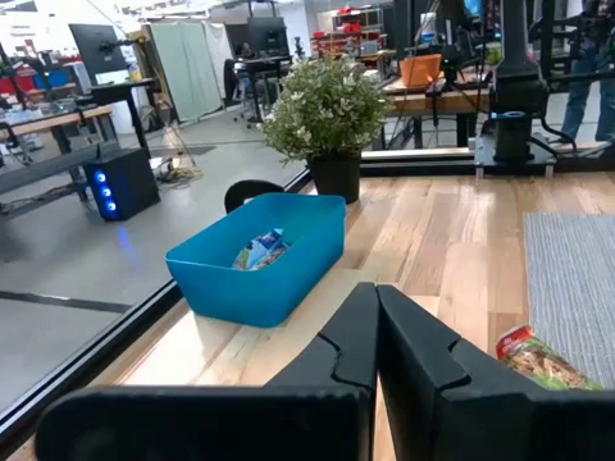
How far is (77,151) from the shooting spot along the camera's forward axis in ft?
11.726

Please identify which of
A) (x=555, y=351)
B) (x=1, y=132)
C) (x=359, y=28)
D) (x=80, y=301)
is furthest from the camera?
(x=359, y=28)

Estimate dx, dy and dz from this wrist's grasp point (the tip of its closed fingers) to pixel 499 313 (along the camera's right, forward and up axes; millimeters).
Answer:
(154, 252, -55)

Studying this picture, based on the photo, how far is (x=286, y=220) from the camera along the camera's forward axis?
55.3 centimetres

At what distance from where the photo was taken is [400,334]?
7.6cm

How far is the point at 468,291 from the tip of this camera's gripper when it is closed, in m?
0.324

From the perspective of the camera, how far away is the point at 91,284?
8.233ft

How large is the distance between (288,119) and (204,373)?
377mm

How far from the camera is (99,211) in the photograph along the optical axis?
3601mm

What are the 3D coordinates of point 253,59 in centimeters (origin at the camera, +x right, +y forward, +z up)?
(-62.6, 494.1, 200.4)

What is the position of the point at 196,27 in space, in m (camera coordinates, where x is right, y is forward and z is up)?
(-1.273, 4.940, 2.357)

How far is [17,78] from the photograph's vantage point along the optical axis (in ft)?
11.863

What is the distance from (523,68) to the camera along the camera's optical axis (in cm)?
62.9

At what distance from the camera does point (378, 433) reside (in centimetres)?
27.0

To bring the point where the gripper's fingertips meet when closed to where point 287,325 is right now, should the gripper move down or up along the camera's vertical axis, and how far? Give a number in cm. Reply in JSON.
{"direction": "down", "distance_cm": 7.1}

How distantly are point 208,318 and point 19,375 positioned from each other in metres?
1.837

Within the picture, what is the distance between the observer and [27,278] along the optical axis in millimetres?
2749

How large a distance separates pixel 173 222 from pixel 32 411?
3.060m

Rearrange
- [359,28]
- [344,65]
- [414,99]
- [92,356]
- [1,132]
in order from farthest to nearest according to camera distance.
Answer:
1. [359,28]
2. [1,132]
3. [414,99]
4. [344,65]
5. [92,356]

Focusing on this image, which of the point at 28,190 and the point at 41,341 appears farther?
the point at 28,190

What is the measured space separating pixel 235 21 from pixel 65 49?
177.7cm

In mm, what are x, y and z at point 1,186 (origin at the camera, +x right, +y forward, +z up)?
(-2089, 3023, 303)

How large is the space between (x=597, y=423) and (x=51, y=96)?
4588 millimetres

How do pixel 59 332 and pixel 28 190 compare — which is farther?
pixel 28 190

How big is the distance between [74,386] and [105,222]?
11.408 ft

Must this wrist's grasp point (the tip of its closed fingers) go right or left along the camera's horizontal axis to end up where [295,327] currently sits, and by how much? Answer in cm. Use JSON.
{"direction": "left", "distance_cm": 3.1}

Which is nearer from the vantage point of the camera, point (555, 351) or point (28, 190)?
point (555, 351)
